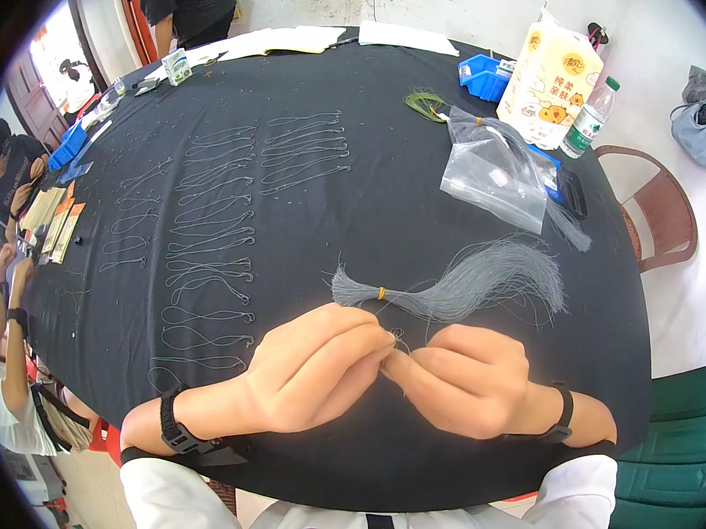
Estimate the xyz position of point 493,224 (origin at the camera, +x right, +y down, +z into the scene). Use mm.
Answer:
(193, -57, 337)

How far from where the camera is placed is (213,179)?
0.360 metres

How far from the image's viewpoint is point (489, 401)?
0.367 ft

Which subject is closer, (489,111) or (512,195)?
(512,195)

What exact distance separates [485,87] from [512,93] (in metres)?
0.073

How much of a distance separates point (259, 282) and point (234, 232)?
81mm

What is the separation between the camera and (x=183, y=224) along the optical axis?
0.327m

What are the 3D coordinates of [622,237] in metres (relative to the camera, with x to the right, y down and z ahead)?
(0.529, -0.060, 0.333)

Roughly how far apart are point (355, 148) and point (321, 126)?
0.259ft

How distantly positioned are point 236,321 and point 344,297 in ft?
0.415

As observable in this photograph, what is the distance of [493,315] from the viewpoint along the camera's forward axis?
29.1 cm

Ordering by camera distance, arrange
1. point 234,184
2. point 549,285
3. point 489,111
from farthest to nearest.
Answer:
point 489,111 → point 234,184 → point 549,285

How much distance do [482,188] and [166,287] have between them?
434 mm

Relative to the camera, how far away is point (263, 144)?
39.0 centimetres

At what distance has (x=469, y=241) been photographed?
0.327m

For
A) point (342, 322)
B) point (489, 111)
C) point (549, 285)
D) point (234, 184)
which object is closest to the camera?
point (342, 322)

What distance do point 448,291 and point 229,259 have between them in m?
0.266

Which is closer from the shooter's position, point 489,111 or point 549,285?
point 549,285

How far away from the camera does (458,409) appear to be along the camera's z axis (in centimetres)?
11.6

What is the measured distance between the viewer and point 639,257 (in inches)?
23.41

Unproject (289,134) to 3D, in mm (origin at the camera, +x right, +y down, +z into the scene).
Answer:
(-106, -212, 398)

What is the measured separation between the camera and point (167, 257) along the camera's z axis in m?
0.306

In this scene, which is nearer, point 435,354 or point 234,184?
point 435,354
